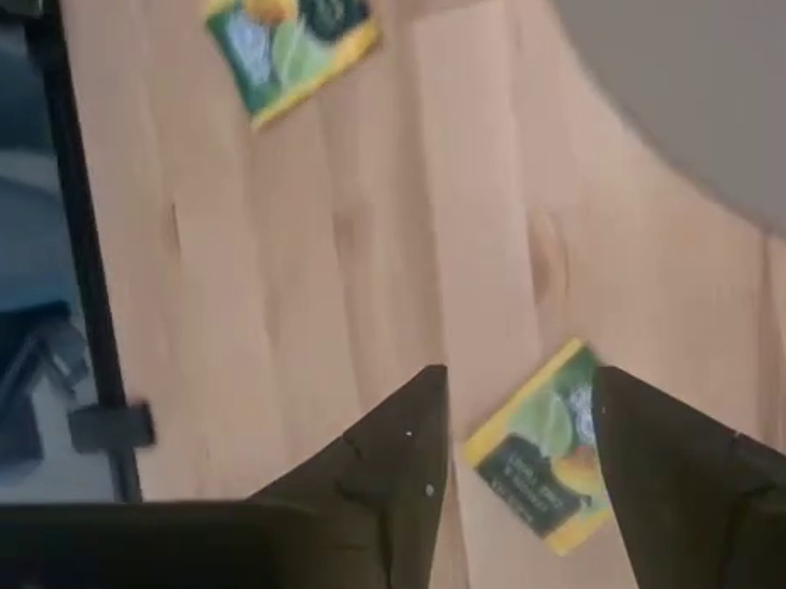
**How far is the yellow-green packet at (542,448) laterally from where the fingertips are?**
1.8 cm right

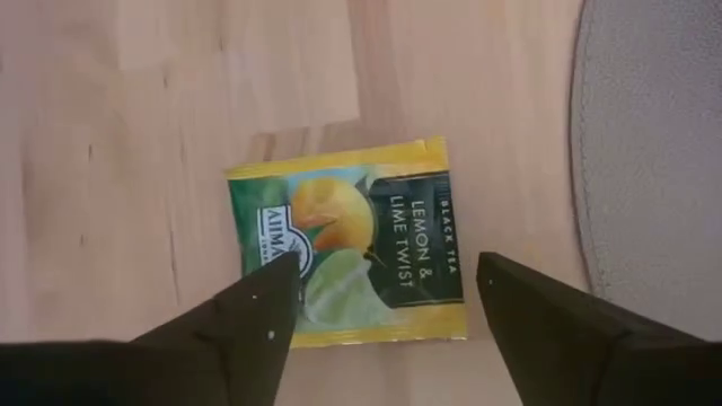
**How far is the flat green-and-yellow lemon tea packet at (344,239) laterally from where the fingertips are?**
1.5 cm left

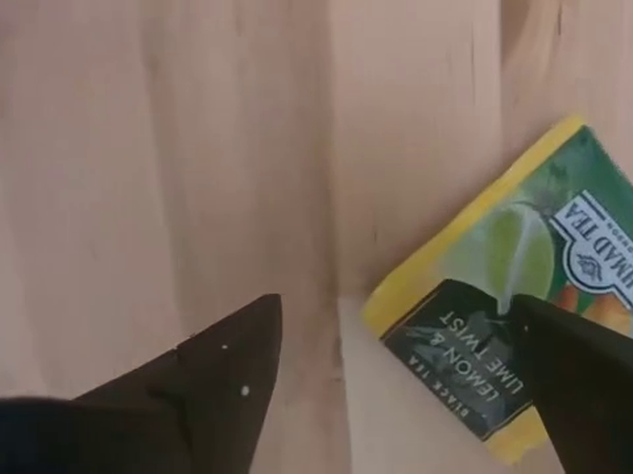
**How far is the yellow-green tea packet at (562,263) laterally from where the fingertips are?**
4.1 cm right

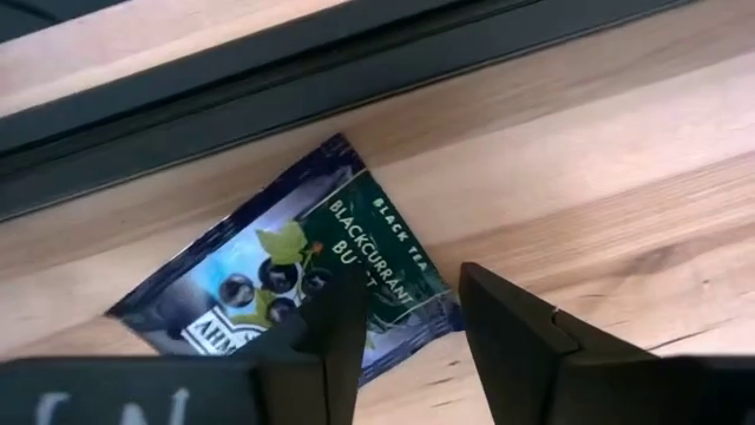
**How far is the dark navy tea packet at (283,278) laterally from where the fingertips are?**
3.4 cm left

